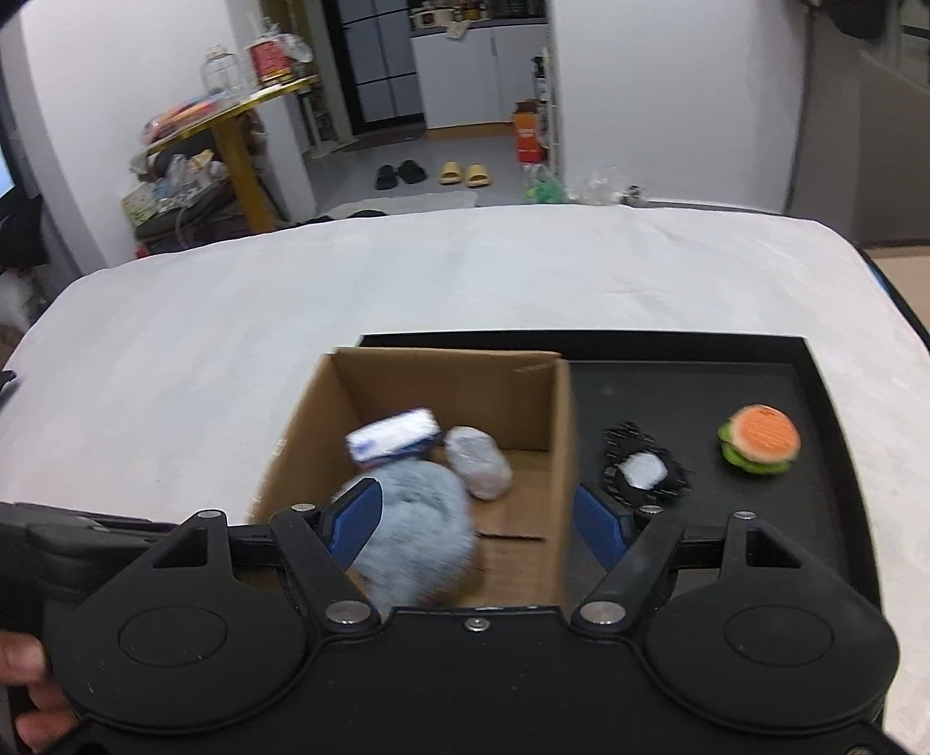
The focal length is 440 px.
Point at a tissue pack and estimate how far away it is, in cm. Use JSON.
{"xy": [394, 434], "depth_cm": 24.6}
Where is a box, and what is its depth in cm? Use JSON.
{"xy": [558, 465], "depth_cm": 19.7}
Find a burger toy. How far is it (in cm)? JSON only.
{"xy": [759, 439], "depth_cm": 25.7}
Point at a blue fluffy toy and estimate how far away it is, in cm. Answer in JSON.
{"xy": [416, 538], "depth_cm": 20.8}
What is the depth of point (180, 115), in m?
0.745
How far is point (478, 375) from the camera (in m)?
0.264
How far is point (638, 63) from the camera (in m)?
1.049
